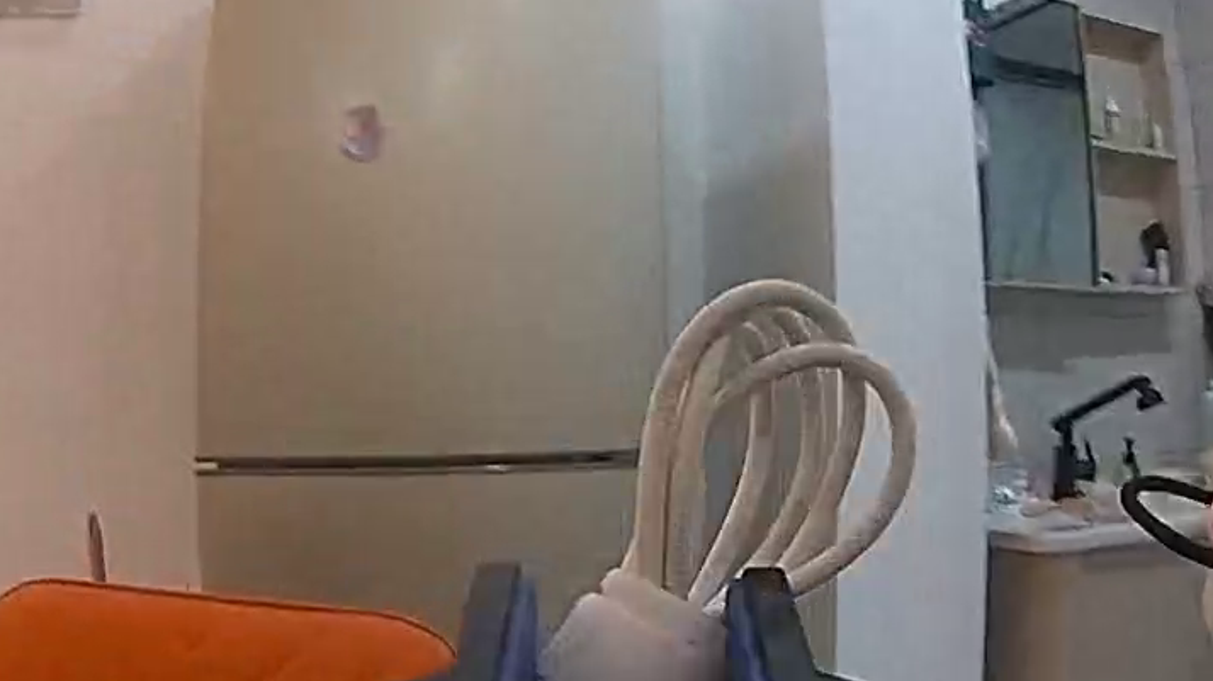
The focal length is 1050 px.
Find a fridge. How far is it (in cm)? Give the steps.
Pixel: (435, 245)
Opposite edges: (203, 197), (661, 214)
Apparent span = √((661 − 203)² + (214 − 197)²) = 458 px
Physical span ≈ 51.5 cm
Distance from the camera = focal length × physical span / apparent span = 1050 × 51.5 / 458 = 118.1 cm
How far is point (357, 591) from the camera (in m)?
1.058
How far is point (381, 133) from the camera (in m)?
1.111
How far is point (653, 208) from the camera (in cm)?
119.9
